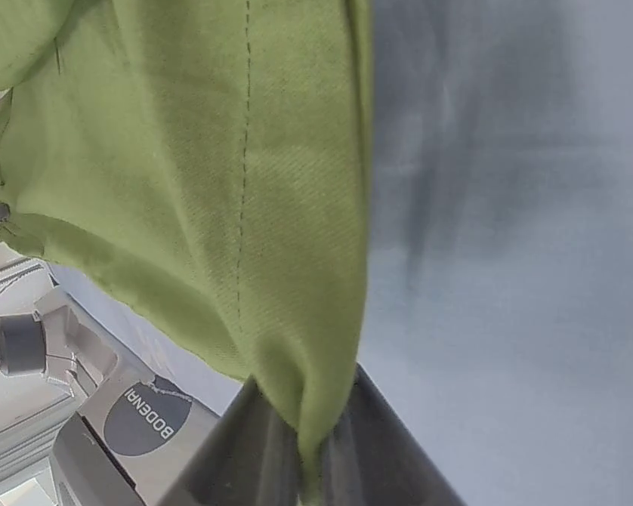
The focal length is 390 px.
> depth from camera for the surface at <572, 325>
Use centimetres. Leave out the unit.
8.0
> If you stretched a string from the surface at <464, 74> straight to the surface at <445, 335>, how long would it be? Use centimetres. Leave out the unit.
6.7
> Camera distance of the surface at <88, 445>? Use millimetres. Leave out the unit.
271
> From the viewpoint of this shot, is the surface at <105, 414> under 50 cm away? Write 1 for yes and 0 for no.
1
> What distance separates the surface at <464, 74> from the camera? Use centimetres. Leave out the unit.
7.0
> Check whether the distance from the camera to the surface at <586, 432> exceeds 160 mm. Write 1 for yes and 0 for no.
0
